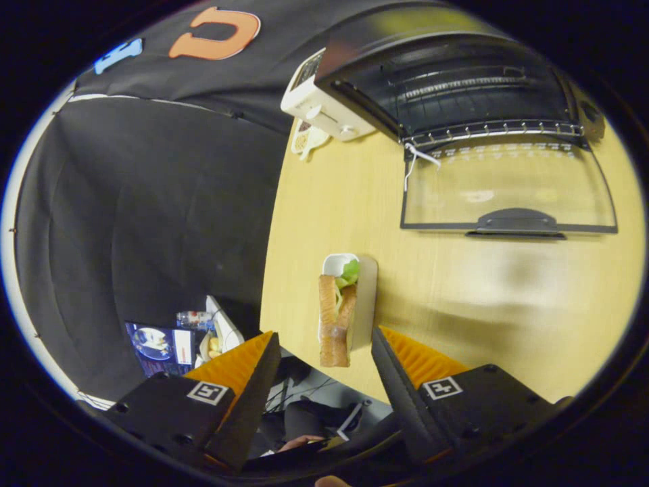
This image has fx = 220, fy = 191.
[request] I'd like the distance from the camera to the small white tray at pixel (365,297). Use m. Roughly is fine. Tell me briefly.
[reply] Somewhere near 0.29 metres.
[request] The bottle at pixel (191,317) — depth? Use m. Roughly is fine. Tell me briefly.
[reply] Somewhere near 0.96 metres.
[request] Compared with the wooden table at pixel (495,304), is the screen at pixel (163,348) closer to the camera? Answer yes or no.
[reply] no
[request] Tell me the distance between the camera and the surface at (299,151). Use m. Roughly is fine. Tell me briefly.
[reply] Maybe 0.51 metres.
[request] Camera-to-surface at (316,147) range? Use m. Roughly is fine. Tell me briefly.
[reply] Estimated at 0.49 metres.
